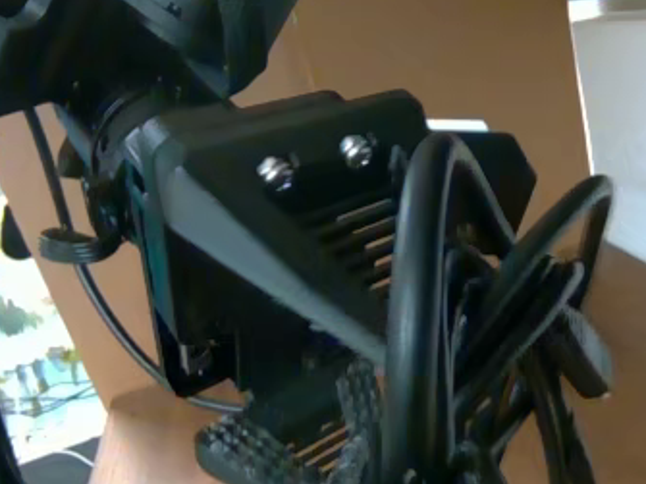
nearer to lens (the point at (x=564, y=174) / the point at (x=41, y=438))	The point at (x=564, y=174).
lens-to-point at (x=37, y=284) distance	8.1 ft.
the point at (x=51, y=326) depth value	8.2 ft.
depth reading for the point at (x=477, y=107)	3.0 ft.
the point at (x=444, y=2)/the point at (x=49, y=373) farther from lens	The point at (x=49, y=373).
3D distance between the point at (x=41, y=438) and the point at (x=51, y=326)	1.3 ft.
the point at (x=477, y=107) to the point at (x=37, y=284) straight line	6.6 ft.
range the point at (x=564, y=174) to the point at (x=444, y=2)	1.1 ft.
